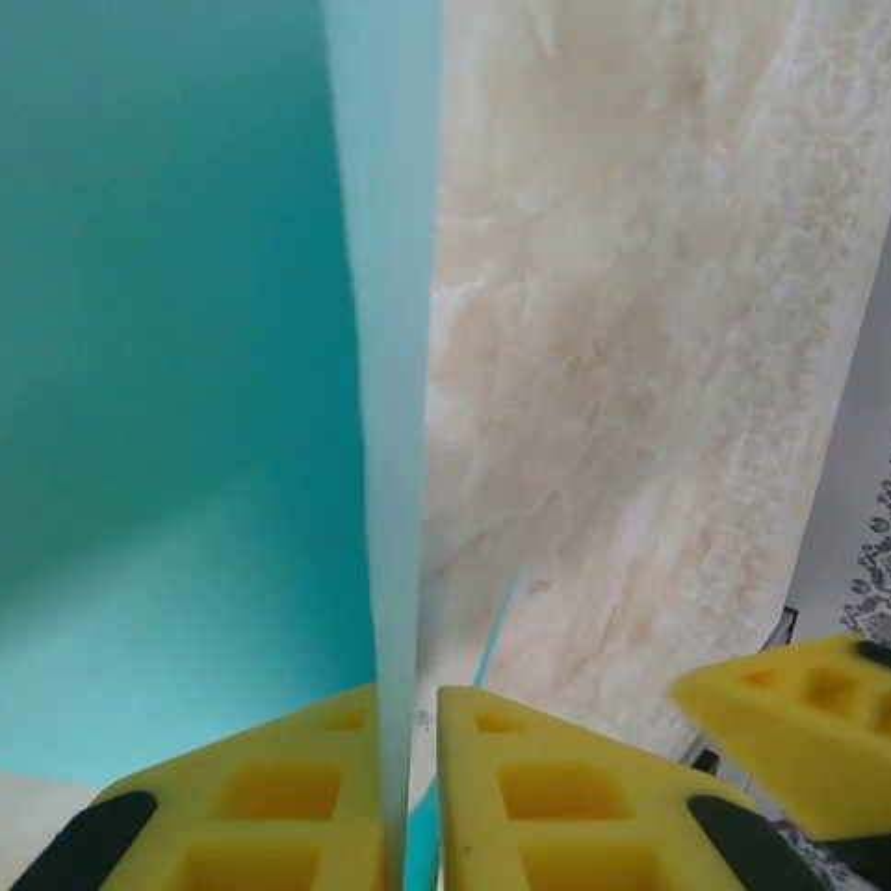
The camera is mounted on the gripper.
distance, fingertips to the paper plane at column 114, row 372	6 cm
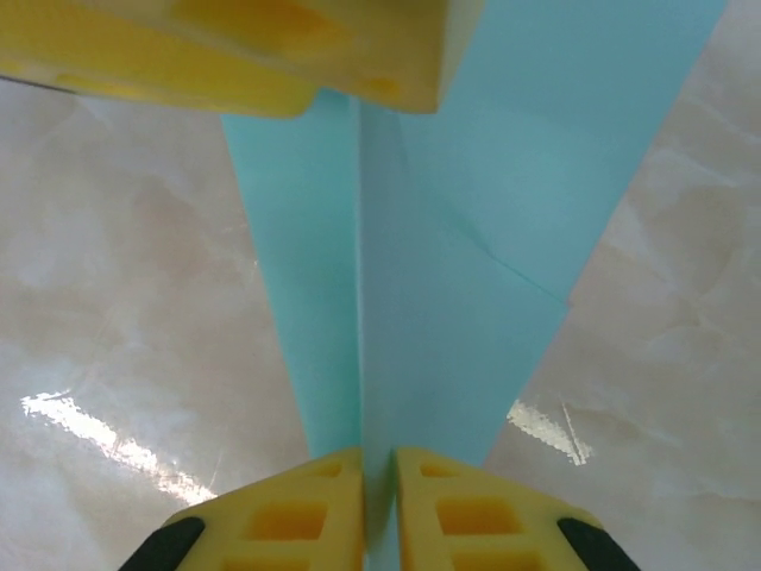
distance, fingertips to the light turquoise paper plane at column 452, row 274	5 cm
